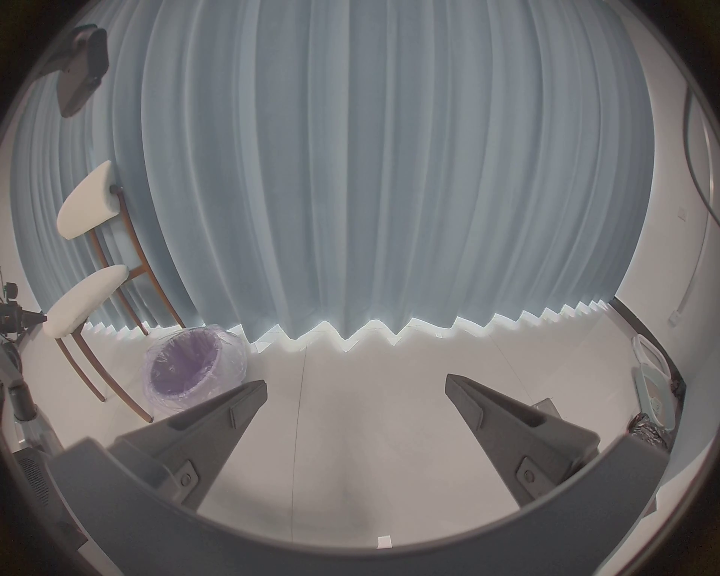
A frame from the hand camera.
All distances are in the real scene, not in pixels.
### Measure pixel (432, 148) to pixel (278, 303), straight line. A rough figure will do.
Somewhere around 64 cm.

### For this image, determine the depth of pixel (297, 445). A rough figure will do.
43 cm.

### i need the depth for pixel (432, 148)
A rough figure will do.
40 cm or so.

### Work out whether pixel (436, 119) or pixel (507, 251) is the more distant one.
The more distant is pixel (507, 251).

### Depth to pixel (278, 303), please. A rough figure will do.
It's about 63 cm away.

### What is the distance between the camera and pixel (381, 411)? A rough figure will do.
Pixel (381, 411) sits about 51 cm away.

### How far away from the viewer does pixel (468, 200) sit? A rough figure will do.
Roughly 47 cm from the viewpoint.

